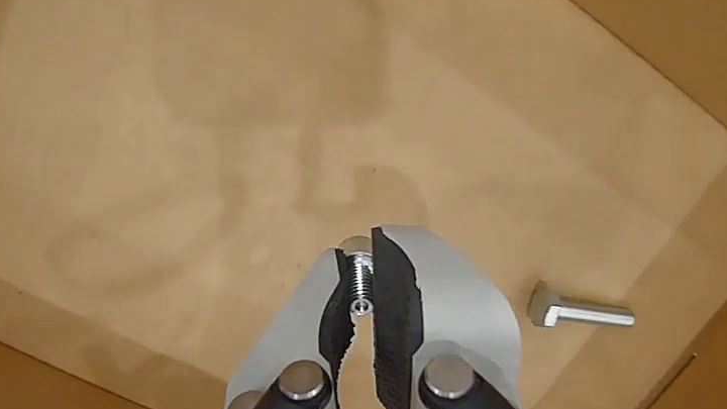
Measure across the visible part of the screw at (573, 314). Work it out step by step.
Real span ≈ 3.4 cm
Endpoints: (529, 301), (613, 326)
Span in the image = √((613 − 529)² + (326 − 301)²) = 88 px
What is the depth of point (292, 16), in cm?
14.6
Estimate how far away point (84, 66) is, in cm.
14.8
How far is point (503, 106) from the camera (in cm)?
15.7
